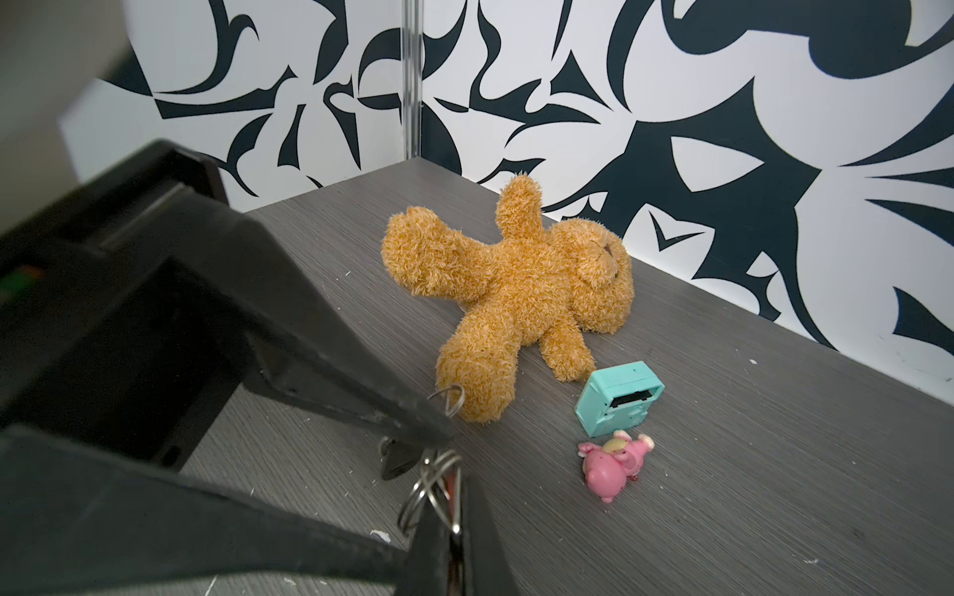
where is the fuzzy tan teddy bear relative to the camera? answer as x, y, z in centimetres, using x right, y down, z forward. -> (8.8, -1.4, 35.8)
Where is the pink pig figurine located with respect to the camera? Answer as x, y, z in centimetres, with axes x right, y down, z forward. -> (12.7, 12.5, 27.2)
